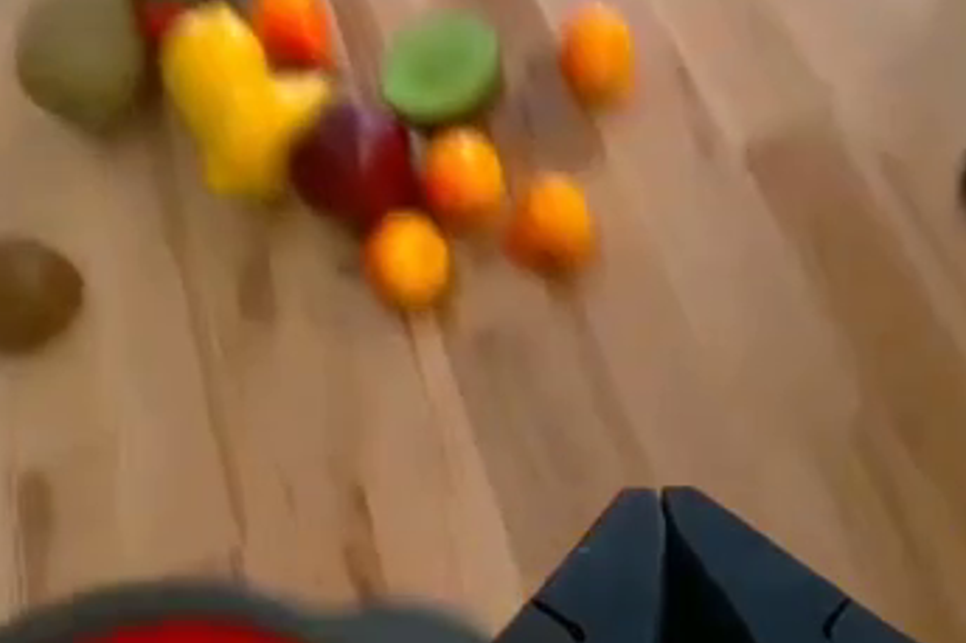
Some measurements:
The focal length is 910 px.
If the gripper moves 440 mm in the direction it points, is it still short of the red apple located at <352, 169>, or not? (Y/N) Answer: N
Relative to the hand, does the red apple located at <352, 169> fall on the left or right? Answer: Left
